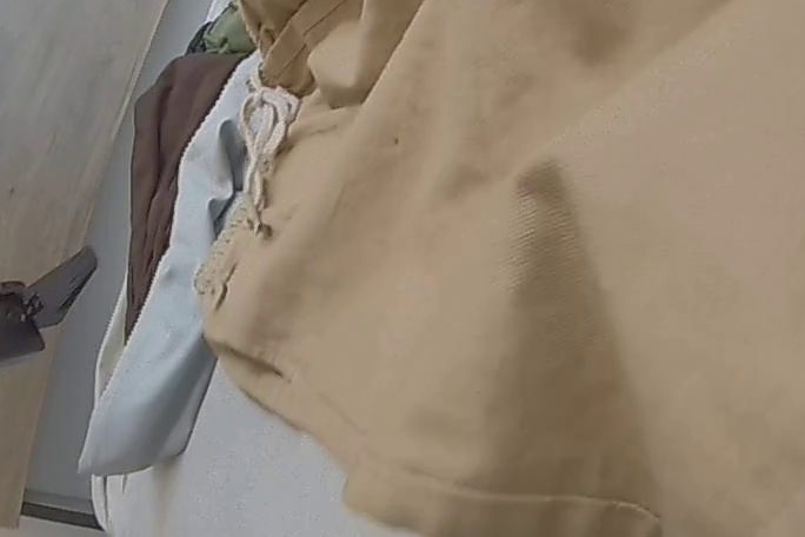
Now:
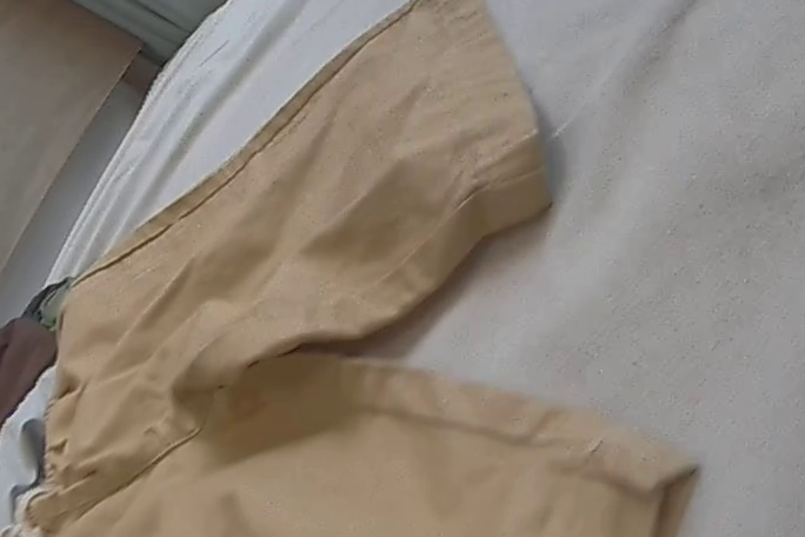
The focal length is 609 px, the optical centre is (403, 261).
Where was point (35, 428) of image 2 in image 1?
[229, 128]
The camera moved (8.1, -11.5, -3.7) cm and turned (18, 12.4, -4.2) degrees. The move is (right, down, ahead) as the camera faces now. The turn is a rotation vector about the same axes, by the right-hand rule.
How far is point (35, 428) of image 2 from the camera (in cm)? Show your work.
Match in image 1: (229, 128)
Lens distortion: too large to triangulate
Depth by eye ≈ 45.9 cm
